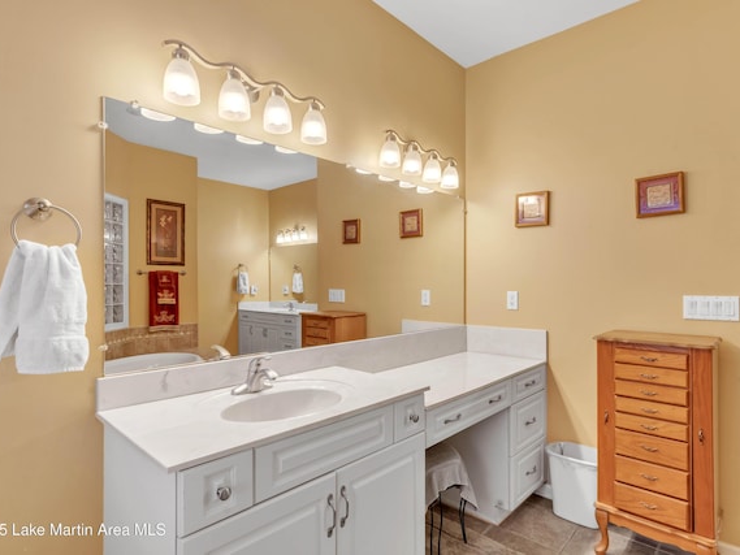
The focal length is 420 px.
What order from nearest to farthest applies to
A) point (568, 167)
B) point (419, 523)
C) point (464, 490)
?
point (419, 523) < point (464, 490) < point (568, 167)

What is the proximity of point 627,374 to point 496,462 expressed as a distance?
0.77m

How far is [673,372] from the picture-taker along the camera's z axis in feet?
5.68

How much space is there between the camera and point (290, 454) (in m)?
1.12

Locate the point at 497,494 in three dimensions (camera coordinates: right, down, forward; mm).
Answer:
(650, 1104, 2128)

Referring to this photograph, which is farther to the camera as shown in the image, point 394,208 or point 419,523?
point 394,208

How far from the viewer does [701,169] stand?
77.3 inches

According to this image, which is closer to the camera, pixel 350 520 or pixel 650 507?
pixel 350 520

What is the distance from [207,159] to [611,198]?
79.4 inches

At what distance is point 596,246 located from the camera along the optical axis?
7.48ft

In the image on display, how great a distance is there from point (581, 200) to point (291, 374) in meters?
1.82

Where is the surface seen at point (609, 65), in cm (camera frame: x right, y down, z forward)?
(130, -115, 226)

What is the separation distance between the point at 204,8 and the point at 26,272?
3.68ft

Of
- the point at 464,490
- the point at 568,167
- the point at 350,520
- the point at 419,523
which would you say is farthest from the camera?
the point at 568,167

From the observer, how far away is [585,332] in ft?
7.62

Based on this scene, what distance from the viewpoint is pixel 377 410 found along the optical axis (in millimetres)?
1360

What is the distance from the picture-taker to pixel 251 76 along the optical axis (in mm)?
1690

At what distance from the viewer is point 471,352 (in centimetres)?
271

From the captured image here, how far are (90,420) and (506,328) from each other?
217cm

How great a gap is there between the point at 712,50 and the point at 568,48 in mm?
695

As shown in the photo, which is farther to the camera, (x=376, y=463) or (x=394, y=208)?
(x=394, y=208)

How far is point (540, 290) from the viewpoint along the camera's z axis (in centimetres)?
249

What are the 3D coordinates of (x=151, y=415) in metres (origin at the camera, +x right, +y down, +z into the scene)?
(-0.64, 0.41, 1.25)
